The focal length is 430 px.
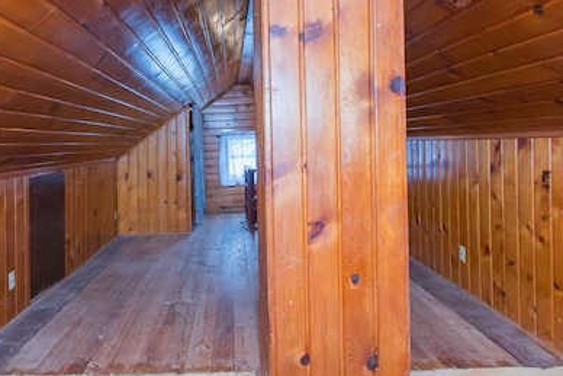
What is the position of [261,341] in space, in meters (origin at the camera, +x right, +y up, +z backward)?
(-0.10, -0.64, -1.92)

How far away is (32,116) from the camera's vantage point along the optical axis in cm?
183

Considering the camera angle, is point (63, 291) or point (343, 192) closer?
point (343, 192)

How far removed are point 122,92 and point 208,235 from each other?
9.23ft

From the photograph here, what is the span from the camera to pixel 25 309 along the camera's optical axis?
2.67 meters

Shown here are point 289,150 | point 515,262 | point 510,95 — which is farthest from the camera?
point 515,262

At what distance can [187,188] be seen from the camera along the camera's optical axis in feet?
17.6

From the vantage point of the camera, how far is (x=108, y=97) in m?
2.47

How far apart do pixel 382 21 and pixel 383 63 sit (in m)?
0.14

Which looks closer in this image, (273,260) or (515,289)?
(273,260)

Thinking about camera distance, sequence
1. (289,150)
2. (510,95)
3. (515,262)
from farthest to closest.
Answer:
(515,262) → (510,95) → (289,150)

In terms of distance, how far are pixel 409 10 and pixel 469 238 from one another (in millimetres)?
1909

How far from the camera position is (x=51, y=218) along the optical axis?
3079 millimetres

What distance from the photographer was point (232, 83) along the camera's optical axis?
615 cm

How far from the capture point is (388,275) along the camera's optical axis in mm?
1515

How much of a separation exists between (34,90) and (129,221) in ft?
12.5

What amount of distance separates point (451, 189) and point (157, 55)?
2.28 m

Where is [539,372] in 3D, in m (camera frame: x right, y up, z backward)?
(1.13, -0.81, -2.26)

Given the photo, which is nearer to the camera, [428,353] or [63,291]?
[428,353]

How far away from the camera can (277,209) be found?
1.45 metres

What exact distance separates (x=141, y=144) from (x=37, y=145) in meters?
2.88

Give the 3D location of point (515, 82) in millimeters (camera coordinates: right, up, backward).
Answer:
(949, 449, -1930)

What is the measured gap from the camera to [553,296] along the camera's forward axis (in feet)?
8.15
